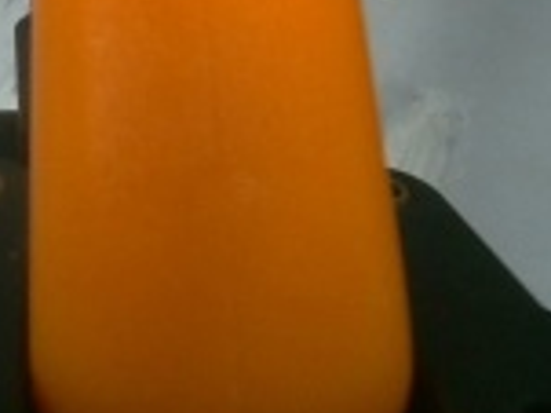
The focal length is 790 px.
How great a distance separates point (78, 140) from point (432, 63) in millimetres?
168

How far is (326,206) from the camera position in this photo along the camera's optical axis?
2.70 inches

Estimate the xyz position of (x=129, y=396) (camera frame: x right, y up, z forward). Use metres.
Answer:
(-0.011, -0.015, 0.061)

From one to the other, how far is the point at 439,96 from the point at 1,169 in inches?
6.05

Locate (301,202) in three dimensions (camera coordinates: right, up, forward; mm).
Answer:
(2, 0, 67)

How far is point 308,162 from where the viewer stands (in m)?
0.069

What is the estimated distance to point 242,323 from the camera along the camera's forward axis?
6.3 centimetres

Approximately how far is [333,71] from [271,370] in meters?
0.027

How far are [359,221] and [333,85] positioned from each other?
0.012 meters

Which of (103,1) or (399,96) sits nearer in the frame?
(103,1)

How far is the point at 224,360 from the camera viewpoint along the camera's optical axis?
0.204ft

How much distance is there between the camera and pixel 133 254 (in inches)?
2.49

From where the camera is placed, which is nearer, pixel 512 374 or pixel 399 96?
pixel 512 374

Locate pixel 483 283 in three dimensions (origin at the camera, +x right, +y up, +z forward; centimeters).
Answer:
(1.8, -0.7, 8.0)

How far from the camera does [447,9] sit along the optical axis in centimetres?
22.5

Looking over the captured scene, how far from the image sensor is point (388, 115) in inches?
8.53

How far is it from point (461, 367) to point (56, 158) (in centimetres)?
3.7

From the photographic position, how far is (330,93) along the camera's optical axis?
2.86 inches

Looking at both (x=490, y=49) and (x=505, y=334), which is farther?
(x=490, y=49)

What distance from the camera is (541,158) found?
226mm

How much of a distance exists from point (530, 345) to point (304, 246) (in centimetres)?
2.1
